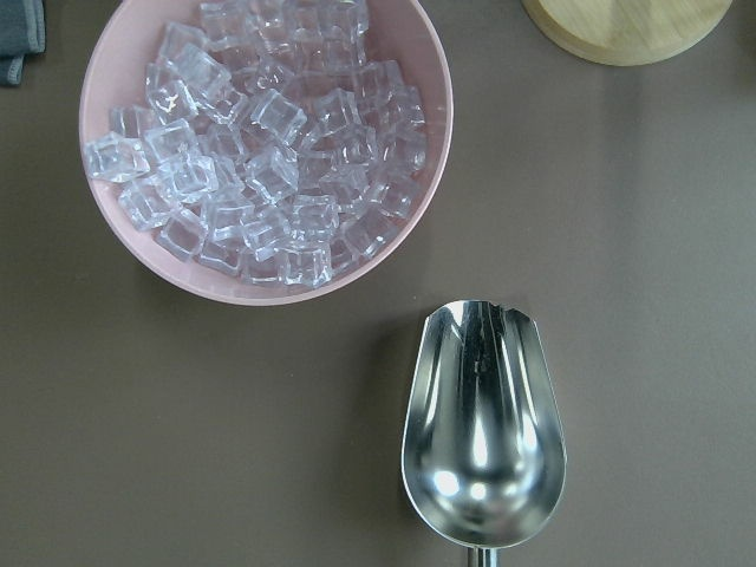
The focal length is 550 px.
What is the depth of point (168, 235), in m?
0.31
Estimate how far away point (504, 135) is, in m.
0.37
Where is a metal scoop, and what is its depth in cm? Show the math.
Location: (484, 457)
Endpoints: (404, 433), (561, 433)
Apparent span = 561 - 404 = 157 px
True span ≈ 9.5 cm
Distance from the camera = focal length · true span / apparent span = 550 · 9.5 / 157 = 33.3 cm
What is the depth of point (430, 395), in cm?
34.3
